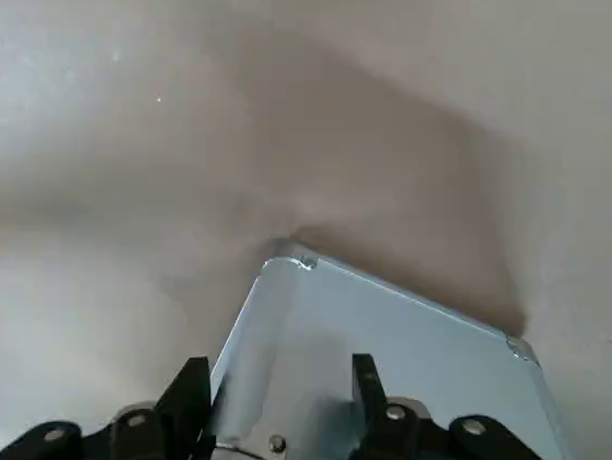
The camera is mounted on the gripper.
### Estimate depth: the spot at pixel (147,361). Don't use digits.
Thirty centimetres.

### Tell me how far into the scene the spot at pixel (250,114) sits, measured from the camera. Don't use digits.
Twenty centimetres.

### Please tell me the depth of the spot at pixel (24,19) as seen from the camera. Don't use digits.
Nineteen centimetres.

### The spot at pixel (439,231) farther than the spot at pixel (347,345) by? Don't use digits.
Four centimetres.

### how far is it the spot at pixel (147,361) to the spot at pixel (250,114)
Don't use digits.
Twenty centimetres.

### What depth does the camera see the spot at pixel (187,308) at? Don't use digits.
Twenty-seven centimetres.

### Need depth of the spot at pixel (474,332) from the camera. Don't use digits.
Twenty-two centimetres.

